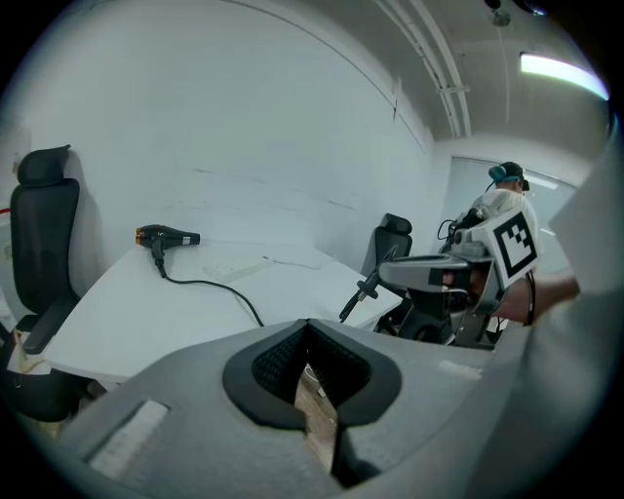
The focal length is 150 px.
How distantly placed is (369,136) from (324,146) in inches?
18.41

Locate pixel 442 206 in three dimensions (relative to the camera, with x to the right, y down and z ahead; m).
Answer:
(1.992, -0.639, 1.742)

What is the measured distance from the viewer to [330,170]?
2.735 ft

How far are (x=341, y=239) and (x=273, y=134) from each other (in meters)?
0.799

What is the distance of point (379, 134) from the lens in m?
0.966

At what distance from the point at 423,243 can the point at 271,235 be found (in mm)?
2358

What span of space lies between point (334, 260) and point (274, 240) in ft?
1.127

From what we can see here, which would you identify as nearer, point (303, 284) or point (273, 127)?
point (303, 284)

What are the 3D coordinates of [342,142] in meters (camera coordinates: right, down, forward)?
(0.209, -0.679, 0.817)

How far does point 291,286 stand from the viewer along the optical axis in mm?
438

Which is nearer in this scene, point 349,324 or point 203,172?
point 349,324

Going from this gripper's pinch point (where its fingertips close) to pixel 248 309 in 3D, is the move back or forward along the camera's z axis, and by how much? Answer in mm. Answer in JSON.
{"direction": "forward", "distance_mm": 188}

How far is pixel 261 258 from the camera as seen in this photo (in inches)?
19.92

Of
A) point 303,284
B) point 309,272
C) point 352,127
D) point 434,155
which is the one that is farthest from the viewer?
point 434,155

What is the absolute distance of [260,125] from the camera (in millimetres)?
548

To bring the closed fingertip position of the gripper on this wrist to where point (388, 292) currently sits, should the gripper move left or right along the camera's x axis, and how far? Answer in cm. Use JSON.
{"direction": "right", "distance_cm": 30.8}

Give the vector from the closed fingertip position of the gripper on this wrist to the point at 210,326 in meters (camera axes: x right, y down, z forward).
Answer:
(-0.193, 0.092, 0.112)

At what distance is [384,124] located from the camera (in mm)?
959

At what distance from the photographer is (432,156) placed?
168.2 centimetres

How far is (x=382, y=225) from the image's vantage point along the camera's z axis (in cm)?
132.7

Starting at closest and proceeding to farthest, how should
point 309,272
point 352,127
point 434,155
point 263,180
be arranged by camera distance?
point 309,272, point 263,180, point 352,127, point 434,155

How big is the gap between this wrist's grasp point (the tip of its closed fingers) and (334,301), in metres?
0.324

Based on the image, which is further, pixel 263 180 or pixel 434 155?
pixel 434 155

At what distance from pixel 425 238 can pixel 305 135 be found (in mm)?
2295

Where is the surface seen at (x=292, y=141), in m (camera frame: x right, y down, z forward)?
(-0.093, -0.547, 0.656)

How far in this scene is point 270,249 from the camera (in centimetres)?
69.3

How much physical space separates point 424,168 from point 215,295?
2537mm
